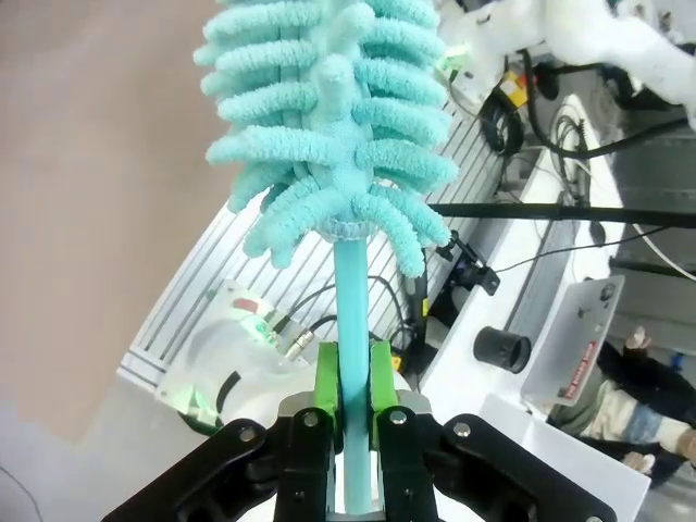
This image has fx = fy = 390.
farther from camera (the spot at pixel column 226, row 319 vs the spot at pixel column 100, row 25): The spot at pixel column 226, row 319
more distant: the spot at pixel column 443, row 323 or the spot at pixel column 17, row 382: The spot at pixel column 443, row 323
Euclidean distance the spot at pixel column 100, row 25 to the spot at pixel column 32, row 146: 17.1 centimetres
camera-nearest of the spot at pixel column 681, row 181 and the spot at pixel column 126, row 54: The spot at pixel column 126, row 54
